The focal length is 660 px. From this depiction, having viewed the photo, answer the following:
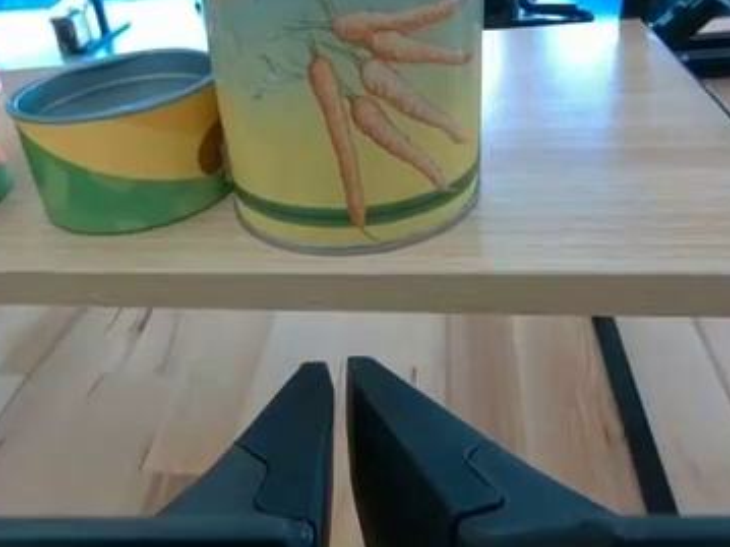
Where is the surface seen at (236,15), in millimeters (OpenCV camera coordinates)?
(-26, -52, 130)

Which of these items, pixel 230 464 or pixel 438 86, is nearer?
pixel 230 464

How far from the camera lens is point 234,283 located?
0.499 ft

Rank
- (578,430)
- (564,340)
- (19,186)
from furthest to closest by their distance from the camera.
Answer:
1. (564,340)
2. (578,430)
3. (19,186)

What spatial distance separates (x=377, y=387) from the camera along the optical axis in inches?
3.72

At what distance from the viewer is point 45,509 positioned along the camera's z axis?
0.265m

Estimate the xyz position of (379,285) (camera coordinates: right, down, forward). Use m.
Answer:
(0.003, 0.003, 0.148)

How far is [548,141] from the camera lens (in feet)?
0.650

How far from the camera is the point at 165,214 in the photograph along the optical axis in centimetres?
17.0

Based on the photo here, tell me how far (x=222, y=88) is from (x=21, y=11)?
3.942 meters

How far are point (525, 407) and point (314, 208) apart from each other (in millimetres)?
192

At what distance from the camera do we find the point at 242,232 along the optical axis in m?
0.165

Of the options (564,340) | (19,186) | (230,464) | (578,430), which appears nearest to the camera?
(230,464)

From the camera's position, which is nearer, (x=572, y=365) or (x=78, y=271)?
(x=78, y=271)

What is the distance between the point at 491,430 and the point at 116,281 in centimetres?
19.2

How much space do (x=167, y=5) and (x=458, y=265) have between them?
3639 mm

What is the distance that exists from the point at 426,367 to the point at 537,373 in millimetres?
51

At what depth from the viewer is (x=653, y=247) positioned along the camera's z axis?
0.488ft

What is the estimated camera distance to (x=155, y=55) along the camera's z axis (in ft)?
0.645

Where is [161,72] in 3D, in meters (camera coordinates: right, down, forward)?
(-0.061, -0.060, 0.191)

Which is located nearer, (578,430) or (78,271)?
(78,271)

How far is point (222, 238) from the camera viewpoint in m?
0.164
